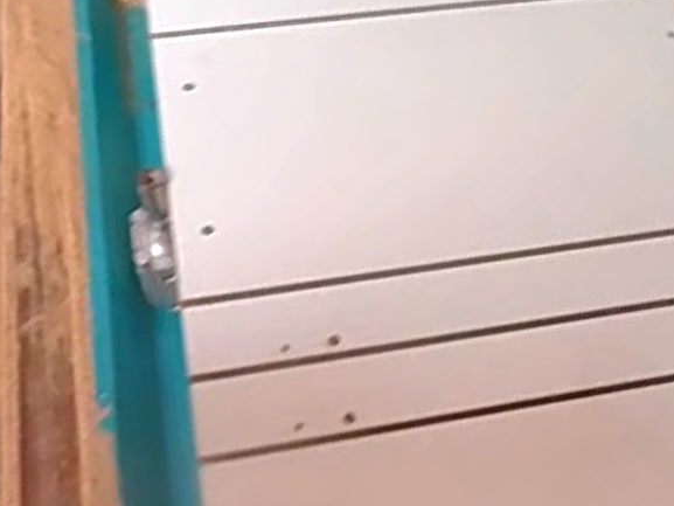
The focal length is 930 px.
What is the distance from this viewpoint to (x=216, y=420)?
1.939 feet

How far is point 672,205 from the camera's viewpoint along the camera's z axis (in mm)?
683

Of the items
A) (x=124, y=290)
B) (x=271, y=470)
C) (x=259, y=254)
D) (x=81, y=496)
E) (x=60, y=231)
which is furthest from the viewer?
(x=60, y=231)

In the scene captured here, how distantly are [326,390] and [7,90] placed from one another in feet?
2.753

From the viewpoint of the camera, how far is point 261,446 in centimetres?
58.2

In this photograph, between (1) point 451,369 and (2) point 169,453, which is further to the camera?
(2) point 169,453

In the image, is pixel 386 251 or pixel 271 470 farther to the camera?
pixel 386 251

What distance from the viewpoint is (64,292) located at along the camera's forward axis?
111.4 cm

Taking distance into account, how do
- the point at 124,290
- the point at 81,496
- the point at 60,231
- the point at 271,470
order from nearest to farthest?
the point at 271,470 → the point at 124,290 → the point at 81,496 → the point at 60,231

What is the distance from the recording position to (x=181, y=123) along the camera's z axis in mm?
701

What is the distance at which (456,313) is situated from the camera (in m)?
0.621

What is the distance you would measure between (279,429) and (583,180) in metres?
0.292

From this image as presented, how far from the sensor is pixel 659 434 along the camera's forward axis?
23.46 inches

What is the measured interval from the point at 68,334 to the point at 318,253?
52.2 centimetres

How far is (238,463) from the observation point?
0.576 m

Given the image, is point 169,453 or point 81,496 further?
point 81,496

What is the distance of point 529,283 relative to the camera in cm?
63.3

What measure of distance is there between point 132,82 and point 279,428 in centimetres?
47.8

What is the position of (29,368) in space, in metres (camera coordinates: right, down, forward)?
(-0.341, 0.129, 1.063)

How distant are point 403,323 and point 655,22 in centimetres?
35.5

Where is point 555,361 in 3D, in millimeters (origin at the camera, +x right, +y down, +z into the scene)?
(143, 71, 608)

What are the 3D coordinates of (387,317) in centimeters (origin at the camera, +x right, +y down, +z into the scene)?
(3.4, 4.3, 62.6)

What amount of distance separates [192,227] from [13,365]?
508 mm
